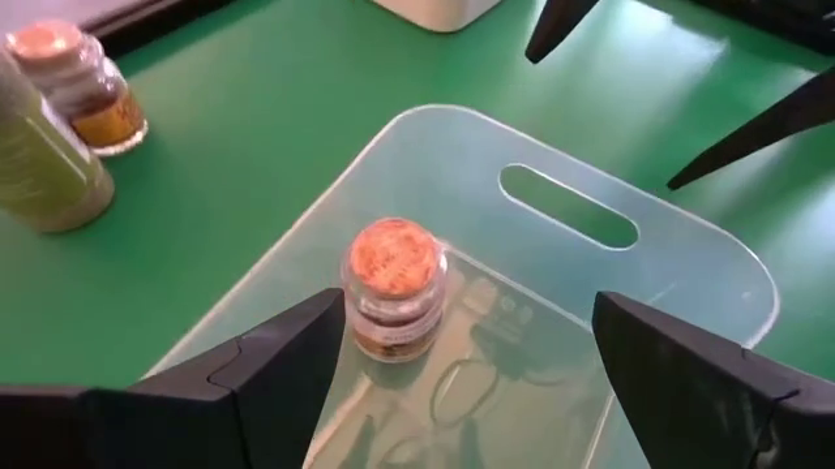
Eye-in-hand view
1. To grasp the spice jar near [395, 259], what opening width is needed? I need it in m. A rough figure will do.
About 0.04 meters.
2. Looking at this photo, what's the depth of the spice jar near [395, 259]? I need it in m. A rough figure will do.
About 0.14 meters.
